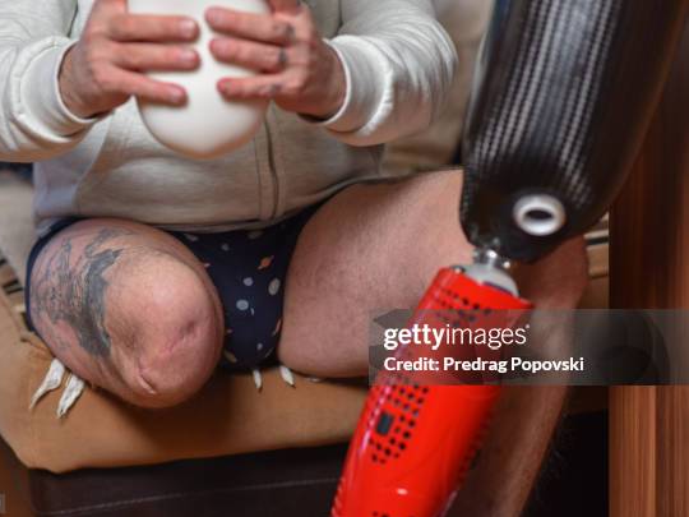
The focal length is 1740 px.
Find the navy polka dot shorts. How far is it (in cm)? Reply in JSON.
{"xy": [235, 282], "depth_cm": 203.7}
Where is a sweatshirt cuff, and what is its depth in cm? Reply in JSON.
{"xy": [50, 96], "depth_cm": 178.3}
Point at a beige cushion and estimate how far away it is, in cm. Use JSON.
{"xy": [100, 412], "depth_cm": 201.2}
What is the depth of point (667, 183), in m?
1.80
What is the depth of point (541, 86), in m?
1.61
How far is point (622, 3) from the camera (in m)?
1.59
